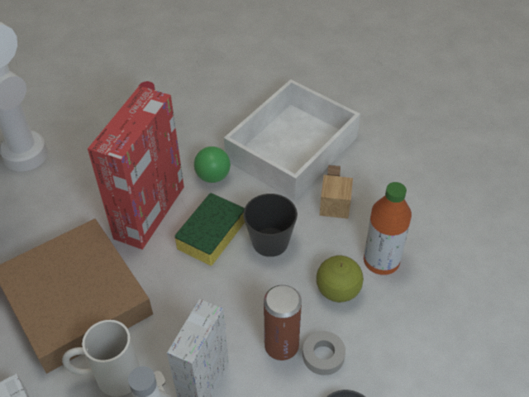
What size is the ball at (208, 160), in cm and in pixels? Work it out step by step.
Actual size: about 6.5 cm
Opposite edges: (199, 151), (225, 177)
Size in pixels = sqrt((225 - 199)^2 + (177 - 151)^2) = 37 px
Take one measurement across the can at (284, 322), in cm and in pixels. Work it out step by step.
Actual size: about 5.1 cm
Opposite edges: (264, 322), (300, 322)
Size in pixels = 300 - 264 = 36 px
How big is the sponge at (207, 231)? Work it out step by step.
Actual size: about 11.5 cm
Opposite edges: (190, 254), (230, 202)
Size in pixels = sqrt((230 - 190)^2 + (254 - 202)^2) = 66 px
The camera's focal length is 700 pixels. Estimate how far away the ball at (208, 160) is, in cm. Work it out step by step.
Depth = focal length * actual size / size in pixels = 700 * 6.5 / 37 = 123.0 cm
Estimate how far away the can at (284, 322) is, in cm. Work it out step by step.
Depth = focal length * actual size / size in pixels = 700 * 5.1 / 36 = 99.2 cm
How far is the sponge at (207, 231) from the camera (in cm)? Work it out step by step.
Depth = focal length * actual size / size in pixels = 700 * 11.5 / 66 = 122.0 cm
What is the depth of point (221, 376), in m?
1.04
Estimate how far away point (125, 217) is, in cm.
113.9
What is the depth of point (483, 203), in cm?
125.5
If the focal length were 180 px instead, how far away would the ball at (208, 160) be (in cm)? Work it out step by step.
Depth = focal length * actual size / size in pixels = 180 * 6.5 / 37 = 31.6 cm
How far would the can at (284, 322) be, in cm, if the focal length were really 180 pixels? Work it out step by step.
Depth = focal length * actual size / size in pixels = 180 * 5.1 / 36 = 25.5 cm
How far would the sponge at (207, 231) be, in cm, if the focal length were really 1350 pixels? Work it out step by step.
Depth = focal length * actual size / size in pixels = 1350 * 11.5 / 66 = 235.2 cm
